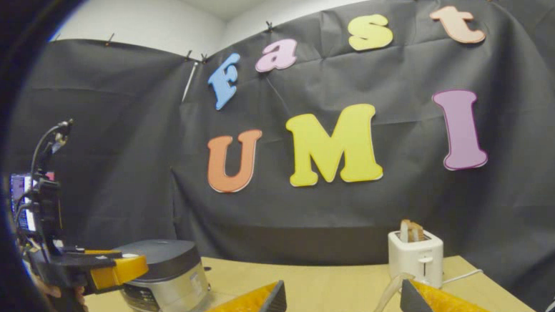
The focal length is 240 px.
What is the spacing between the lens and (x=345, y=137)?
819mm

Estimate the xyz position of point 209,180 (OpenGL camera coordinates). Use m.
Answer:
(-0.349, -0.126, -1.169)

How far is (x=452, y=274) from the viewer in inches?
17.98

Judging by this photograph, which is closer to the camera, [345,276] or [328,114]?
[345,276]

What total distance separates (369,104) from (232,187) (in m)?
0.71

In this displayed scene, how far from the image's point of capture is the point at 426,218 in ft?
2.04

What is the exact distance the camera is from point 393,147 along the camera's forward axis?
2.351 feet

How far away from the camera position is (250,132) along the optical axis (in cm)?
108.1

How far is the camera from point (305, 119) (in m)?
0.93

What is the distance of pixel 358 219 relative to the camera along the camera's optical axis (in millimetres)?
735

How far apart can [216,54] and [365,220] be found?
4.789 ft

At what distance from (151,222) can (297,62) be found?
1.19m

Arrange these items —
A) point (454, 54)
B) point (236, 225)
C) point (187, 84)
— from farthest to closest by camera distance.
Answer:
1. point (187, 84)
2. point (236, 225)
3. point (454, 54)

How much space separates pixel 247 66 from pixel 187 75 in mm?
566

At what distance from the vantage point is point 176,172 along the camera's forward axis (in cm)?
130.8

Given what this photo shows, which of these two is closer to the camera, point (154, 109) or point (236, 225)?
point (236, 225)

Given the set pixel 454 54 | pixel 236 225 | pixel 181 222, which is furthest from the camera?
pixel 181 222

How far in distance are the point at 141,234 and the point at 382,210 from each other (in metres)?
1.23

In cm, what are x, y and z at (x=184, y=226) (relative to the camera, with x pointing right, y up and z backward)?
(-55.8, -41.5, -122.5)

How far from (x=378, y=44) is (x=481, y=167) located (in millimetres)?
681

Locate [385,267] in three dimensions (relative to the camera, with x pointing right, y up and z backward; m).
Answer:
(0.355, -0.428, -0.654)

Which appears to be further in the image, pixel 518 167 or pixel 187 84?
pixel 187 84

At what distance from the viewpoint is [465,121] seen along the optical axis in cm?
57.7
